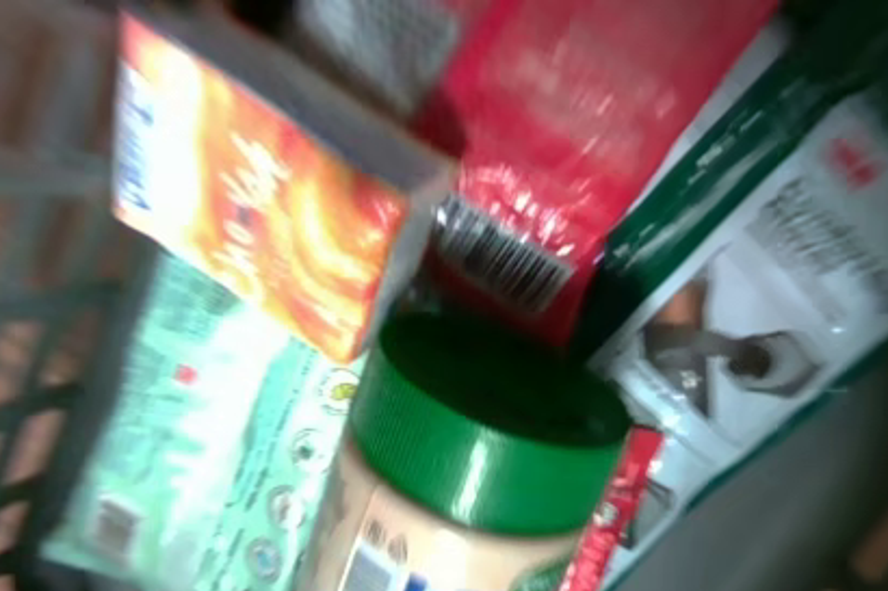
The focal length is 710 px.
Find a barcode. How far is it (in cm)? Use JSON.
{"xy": [512, 269], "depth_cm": 18.2}
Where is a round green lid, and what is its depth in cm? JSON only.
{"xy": [488, 423], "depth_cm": 14.3}
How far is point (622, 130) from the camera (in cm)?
16.6
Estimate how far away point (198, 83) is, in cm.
14.3
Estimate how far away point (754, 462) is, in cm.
22.0
